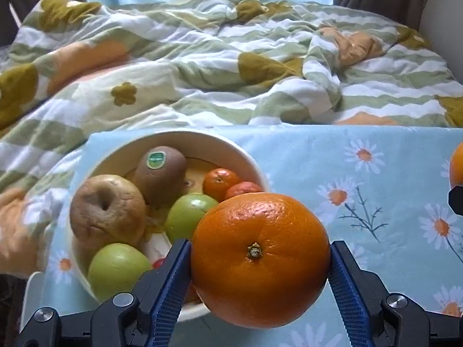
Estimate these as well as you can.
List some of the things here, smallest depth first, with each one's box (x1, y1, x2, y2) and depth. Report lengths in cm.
1. green apple: [87, 243, 152, 302], 17.6 cm
2. green apple: [165, 194, 218, 242], 21.6 cm
3. small red tomato: [224, 182, 263, 200], 24.2 cm
4. brown kiwi: [132, 146, 187, 207], 25.9 cm
5. white bowl: [66, 129, 270, 321], 29.9 cm

